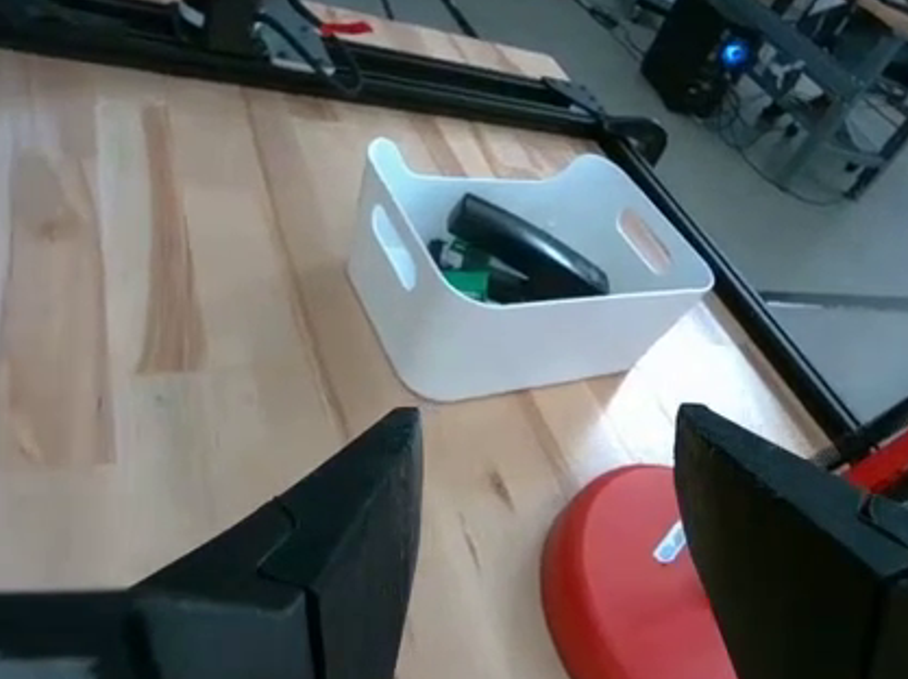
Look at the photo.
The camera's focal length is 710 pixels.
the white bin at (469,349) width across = 0.209 metres
